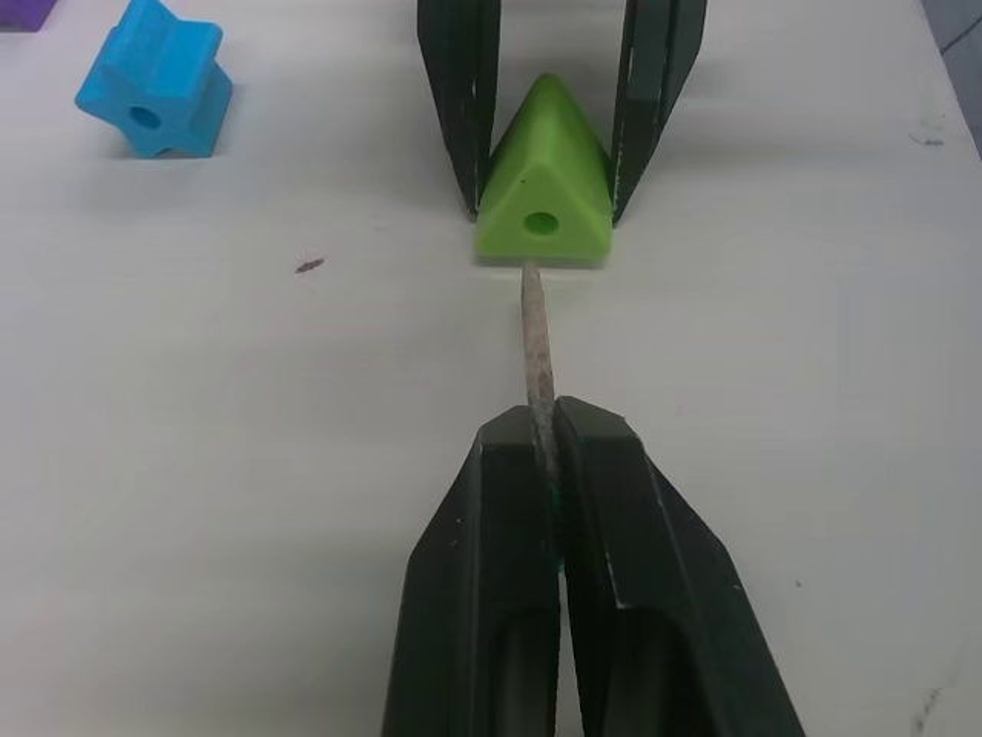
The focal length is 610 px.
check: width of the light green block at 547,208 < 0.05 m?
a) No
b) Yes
b
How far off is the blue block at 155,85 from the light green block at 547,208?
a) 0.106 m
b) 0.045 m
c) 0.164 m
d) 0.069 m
a
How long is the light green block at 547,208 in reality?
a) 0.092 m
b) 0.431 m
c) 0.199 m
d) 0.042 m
d
